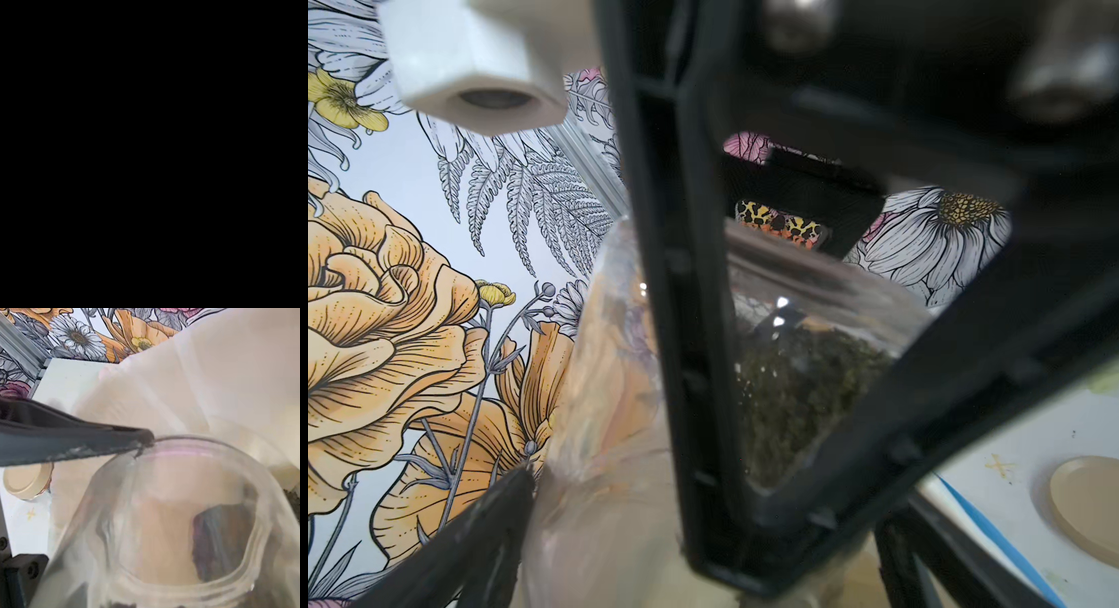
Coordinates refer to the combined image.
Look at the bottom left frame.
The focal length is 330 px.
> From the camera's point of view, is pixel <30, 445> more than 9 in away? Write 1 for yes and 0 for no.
0
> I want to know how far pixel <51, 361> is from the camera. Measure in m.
0.818 m
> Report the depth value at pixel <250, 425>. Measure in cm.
31.2 cm
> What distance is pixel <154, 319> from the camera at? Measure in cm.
55.8 cm
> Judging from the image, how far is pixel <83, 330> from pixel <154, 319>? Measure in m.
0.182 m
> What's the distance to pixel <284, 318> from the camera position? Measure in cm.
23.5 cm
